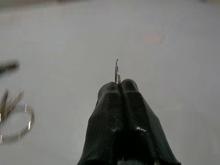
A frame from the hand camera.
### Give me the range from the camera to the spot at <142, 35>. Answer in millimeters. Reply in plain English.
The estimated depth of the spot at <142, 35> from the camera is 292 millimeters.

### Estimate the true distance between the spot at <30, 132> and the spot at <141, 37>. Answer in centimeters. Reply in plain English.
The direct distance between the spot at <30, 132> and the spot at <141, 37> works out to 24.9 centimeters.

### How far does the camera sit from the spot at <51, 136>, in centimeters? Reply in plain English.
The estimated depth of the spot at <51, 136> from the camera is 14.1 centimeters.

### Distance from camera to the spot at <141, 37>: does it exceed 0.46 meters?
no

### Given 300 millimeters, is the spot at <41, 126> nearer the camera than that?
yes

